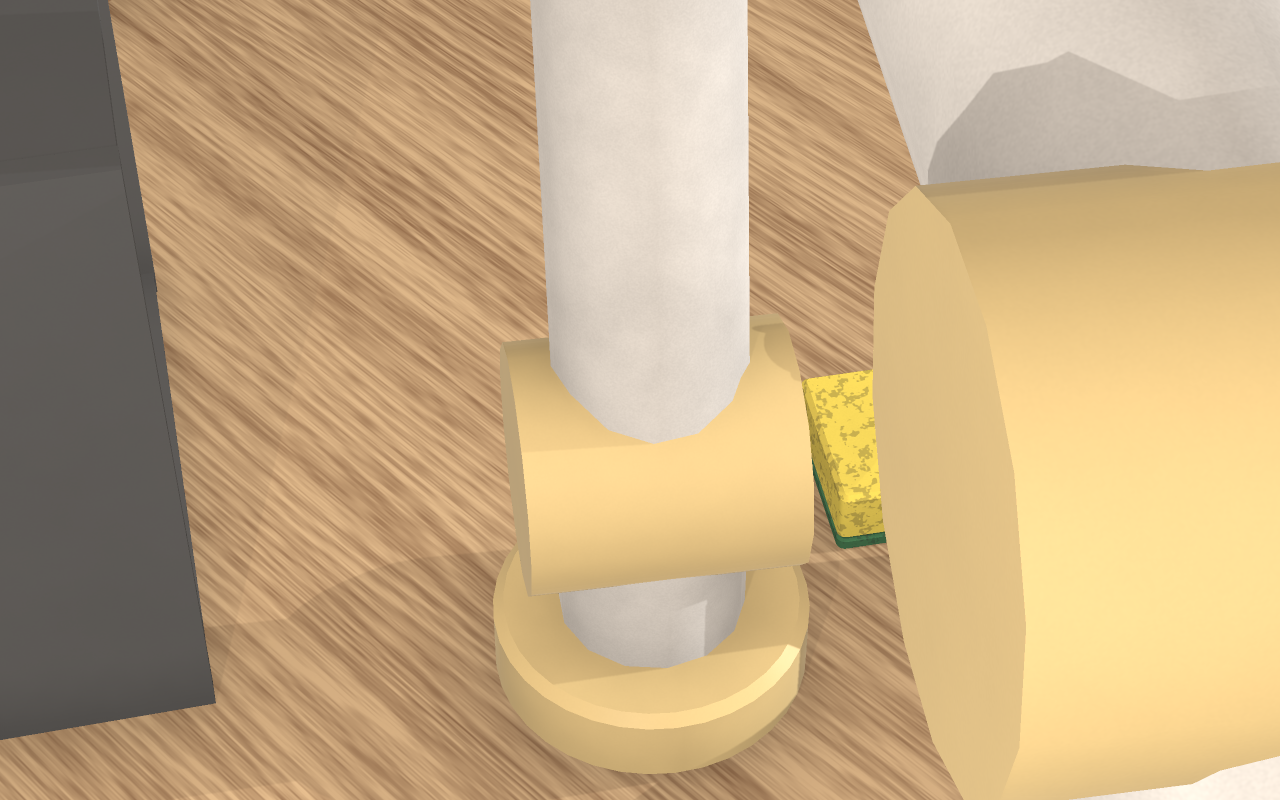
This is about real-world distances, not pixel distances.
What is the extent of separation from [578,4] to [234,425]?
0.355m

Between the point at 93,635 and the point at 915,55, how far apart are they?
615 millimetres

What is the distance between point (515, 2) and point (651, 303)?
0.472 m

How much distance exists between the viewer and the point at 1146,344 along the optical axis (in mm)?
354

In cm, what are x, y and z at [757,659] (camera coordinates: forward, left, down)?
(99.1, -4.3, 9.5)

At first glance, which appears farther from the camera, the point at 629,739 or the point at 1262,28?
the point at 629,739

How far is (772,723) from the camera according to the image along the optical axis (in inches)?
39.58

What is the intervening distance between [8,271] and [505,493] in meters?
0.296

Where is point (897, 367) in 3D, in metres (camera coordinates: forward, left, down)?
(0.412, -0.039, -0.005)

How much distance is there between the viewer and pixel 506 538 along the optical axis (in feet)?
3.536

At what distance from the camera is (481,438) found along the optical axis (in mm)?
1116

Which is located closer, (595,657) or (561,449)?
(561,449)

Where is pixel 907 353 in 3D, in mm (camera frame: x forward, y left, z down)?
(404, -40, -7)

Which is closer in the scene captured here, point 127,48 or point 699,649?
point 699,649

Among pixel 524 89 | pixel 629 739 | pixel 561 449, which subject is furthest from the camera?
pixel 524 89

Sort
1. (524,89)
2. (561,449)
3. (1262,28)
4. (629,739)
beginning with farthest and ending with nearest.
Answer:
(524,89) → (629,739) → (561,449) → (1262,28)

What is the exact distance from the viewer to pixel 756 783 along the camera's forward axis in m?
0.995

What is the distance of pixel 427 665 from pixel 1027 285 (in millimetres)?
697

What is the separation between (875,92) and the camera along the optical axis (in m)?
1.272

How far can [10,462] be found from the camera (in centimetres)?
90.7

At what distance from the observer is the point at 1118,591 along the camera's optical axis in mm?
350

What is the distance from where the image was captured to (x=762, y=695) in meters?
0.986

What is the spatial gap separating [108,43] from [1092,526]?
79.3 cm
